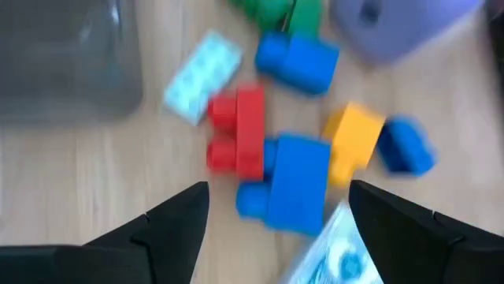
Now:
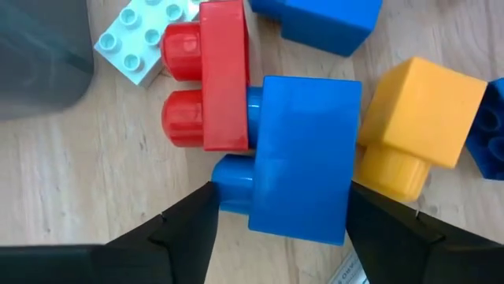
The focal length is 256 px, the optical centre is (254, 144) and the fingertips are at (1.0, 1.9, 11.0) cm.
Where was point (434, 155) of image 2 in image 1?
[357, 154]
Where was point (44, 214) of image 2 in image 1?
[94, 199]
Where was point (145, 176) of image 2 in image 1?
[177, 175]
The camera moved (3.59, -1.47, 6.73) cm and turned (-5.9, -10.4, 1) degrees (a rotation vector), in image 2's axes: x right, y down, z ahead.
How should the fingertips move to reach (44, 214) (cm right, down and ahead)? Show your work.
Same point in image 1: (94, 199)
Lens distortion: small
Corrected for the turn = (94, 199) rotated by (5.9, 10.4, -1) degrees = (155, 170)
Disparity in x = 155 - 44 = 111 px
Pixels from centre = 155 - 254 = -99 px
Depth = (focal length * move right - pixels from centre * move ahead) / disparity = (256 * 3.59 - (-99) * 6.73) / 111 = (919.04 - (-666.27)) / 111 = 1585.31 / 111 = 14.3 cm
Right of the camera: about -11.9 cm
Down from the camera: about 3.9 cm
From the fingertips = (right, down, depth) - fingertips = (-11.9, 3.9, 14.3) - (1.0, 1.9, 11.0) = (-12.9, 2.0, 3.3) cm
Is that point where the fingertips would close? no
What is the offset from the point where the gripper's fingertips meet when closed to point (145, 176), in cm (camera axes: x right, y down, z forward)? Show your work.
Same point in image 1: (177, 175)
Lens distortion: small
Corrected for the turn = (177, 175) rotated by (5.9, 10.4, -1) degrees = (226, 149)
Disparity in x = 226 - 145 = 81 px
Pixels from centre = 226 - 254 = -28 px
Depth = (focal length * move right - pixels from centre * move ahead) / disparity = (256 * 3.59 - (-28) * 6.73) / 81 = (919.04 - (-188.44)) / 81 = 1107.48 / 81 = 13.7 cm
Right of the camera = (x - centre x) * depth / focal length = (145 - 254) * 13.7 / 256 = -5.8 cm
Down from the camera = (y - centre y) * depth / focal length = (176 - 144) * 13.7 / 256 = 1.7 cm
From the fingertips = (right, down, depth) - fingertips = (-5.8, 1.7, 13.7) - (1.0, 1.9, 11.0) = (-6.8, -0.2, 2.7) cm
Is that point where the fingertips would close? no
